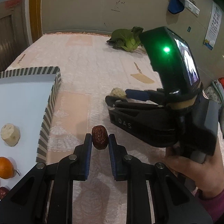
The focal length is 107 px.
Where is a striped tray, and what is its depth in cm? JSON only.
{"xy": [48, 110], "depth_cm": 13.8}
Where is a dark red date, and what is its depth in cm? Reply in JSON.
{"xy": [100, 137], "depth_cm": 11.0}
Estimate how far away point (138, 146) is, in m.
0.159
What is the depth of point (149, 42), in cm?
6.7
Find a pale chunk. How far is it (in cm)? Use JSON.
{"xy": [10, 134], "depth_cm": 11.4}
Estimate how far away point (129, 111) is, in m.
0.110
